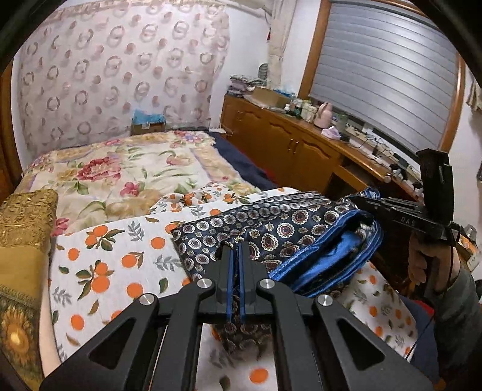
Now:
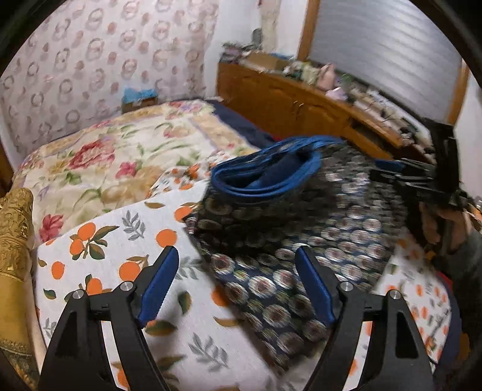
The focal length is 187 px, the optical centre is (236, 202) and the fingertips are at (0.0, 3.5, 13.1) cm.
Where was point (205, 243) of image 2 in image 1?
[183, 249]
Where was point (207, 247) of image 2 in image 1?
[184, 252]
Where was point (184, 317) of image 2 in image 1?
[161, 294]
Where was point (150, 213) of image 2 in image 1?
[149, 224]
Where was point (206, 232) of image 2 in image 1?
[185, 242]
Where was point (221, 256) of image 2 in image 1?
[191, 256]
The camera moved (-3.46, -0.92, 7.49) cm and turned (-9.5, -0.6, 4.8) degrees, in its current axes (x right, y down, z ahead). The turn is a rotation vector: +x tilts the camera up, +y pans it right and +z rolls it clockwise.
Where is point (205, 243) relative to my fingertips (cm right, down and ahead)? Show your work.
Same point in image 1: (183, 249)
Lens distortion: too large to triangulate
Depth ≈ 14.8 cm
Right of the camera = (x - centre x) × depth / focal length = (205 - 236) × 14.8 / 187 = -2.5 cm
Down from the camera = (y - centre y) × depth / focal length = (243 - 202) × 14.8 / 187 = 3.2 cm
From the fingertips = (right, down, depth) - fingertips = (-2.5, 3.2, 14.8) - (0.0, 3.5, 13.1) = (-2.5, -0.3, 1.7) cm
Between the fingers? no
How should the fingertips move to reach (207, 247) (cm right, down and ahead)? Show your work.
Same point in image 1: (184, 252)
Lens distortion: too large to triangulate
Depth ≈ 14.5 cm
Right of the camera ≈ -2.3 cm
Down from the camera ≈ 3.7 cm
From the fingertips = (right, down, depth) - fingertips = (-2.3, 3.7, 14.5) - (0.0, 3.5, 13.1) = (-2.3, 0.2, 1.4) cm
Between the fingers? maybe
